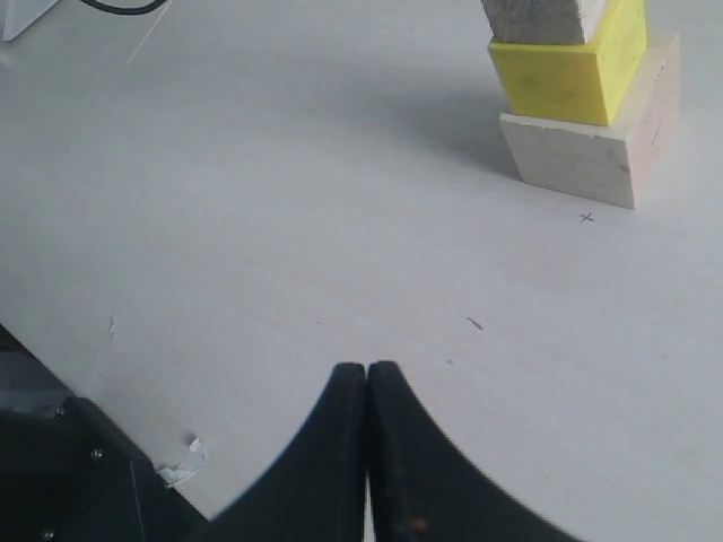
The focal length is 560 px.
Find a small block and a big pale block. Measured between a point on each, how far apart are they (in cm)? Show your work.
Small block: pixel (523, 22), depth ≈ 28.8 cm
Big pale block: pixel (593, 163), depth ≈ 35.0 cm
Gap in the image plane ≈ 8.8 cm
Depth gap = 35.0 - 28.8 = 6.2 cm
Straight-line distance = √(gap in the image plane² + depth gap²) = √(8.8² + 6.2²) = 10.8 cm
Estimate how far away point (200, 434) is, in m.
0.47
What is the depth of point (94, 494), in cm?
46.2
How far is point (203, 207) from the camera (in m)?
0.59
